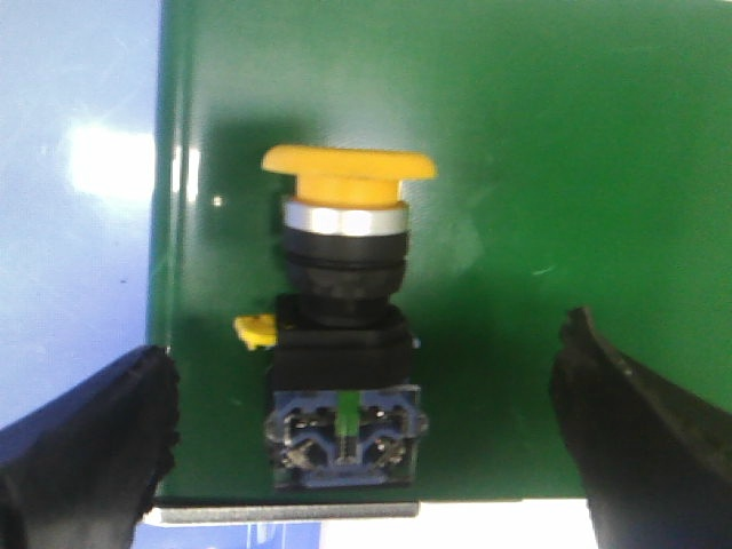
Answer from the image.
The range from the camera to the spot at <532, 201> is 6.3 inches.
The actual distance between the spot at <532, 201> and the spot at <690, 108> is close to 2.1 inches.
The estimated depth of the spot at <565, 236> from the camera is 6.4 inches.
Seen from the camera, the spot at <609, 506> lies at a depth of 3.5 inches.
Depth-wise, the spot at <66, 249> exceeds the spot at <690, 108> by 1.2 inches.
